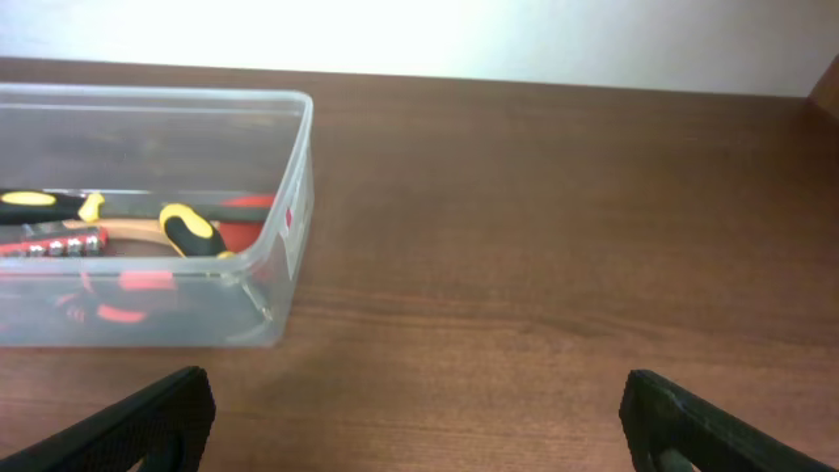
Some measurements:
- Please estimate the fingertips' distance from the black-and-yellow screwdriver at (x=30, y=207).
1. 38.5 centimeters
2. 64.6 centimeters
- 1
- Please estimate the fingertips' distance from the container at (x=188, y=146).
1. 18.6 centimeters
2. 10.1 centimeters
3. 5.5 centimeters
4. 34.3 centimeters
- 4
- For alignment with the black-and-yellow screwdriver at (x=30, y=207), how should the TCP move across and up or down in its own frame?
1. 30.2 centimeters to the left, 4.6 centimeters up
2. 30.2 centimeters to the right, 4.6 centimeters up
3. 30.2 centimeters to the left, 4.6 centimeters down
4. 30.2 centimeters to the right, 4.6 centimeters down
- 3
